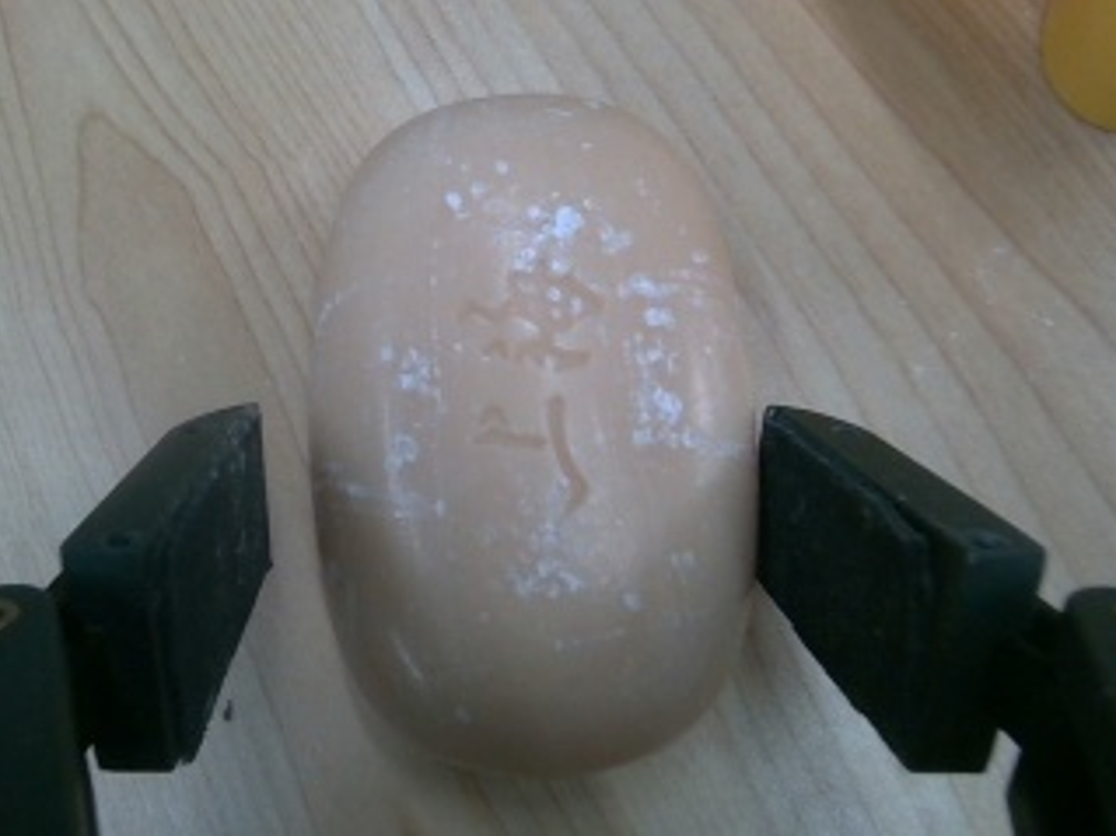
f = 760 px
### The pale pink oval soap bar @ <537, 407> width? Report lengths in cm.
4.8 centimetres

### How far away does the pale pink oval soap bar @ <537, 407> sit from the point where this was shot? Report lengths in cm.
7.9 centimetres

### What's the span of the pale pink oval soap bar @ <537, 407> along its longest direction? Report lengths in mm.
75 millimetres

